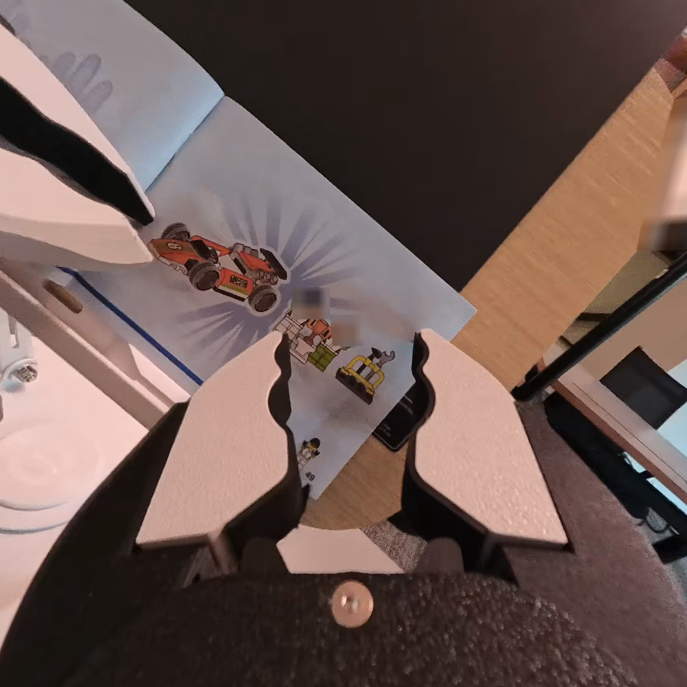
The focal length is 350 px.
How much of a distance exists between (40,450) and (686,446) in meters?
5.329

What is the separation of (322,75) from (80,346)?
0.138 meters

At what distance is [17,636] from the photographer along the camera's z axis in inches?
1.93

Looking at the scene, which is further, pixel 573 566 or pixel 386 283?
pixel 386 283

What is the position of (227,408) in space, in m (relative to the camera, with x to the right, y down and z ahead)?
(-0.029, 0.017, 0.090)

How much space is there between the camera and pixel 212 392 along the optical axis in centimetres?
9.6

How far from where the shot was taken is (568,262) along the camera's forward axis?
0.139 meters

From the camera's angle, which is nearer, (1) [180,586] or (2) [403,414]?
(1) [180,586]

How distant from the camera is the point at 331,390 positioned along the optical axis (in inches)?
5.53

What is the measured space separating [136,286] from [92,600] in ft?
0.388

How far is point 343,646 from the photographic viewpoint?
4.4 centimetres

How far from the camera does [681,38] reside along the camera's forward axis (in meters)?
3.718

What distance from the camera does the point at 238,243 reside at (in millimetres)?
143

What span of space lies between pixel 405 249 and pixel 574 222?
68 mm

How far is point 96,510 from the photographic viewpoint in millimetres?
66

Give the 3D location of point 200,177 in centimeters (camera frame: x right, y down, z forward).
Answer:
(-5.6, -6.5, 14.4)

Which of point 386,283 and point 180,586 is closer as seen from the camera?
point 180,586

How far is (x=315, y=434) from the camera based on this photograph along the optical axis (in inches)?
5.50

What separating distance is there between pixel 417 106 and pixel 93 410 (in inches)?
12.25

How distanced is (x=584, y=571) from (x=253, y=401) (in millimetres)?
76

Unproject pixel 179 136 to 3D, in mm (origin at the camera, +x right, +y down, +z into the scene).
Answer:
(-64, -80, 142)
